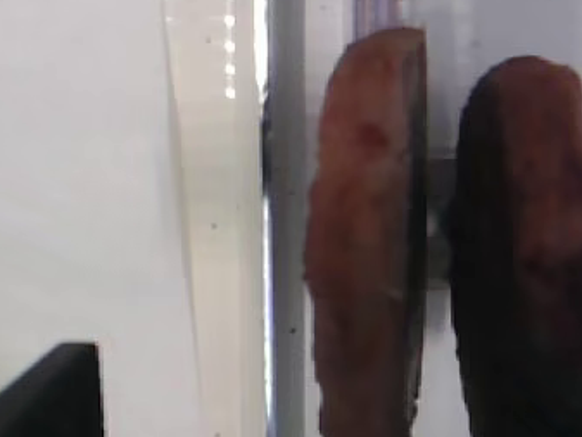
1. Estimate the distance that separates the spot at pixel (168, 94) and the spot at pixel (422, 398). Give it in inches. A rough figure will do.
4
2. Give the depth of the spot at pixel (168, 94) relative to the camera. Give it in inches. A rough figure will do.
9
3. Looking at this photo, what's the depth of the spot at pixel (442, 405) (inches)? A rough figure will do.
9
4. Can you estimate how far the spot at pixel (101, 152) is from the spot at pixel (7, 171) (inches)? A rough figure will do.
1
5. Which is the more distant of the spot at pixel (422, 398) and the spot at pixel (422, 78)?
spot at pixel (422, 398)
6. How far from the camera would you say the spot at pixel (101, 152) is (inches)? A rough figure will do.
9
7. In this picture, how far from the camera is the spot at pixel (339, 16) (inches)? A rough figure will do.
8
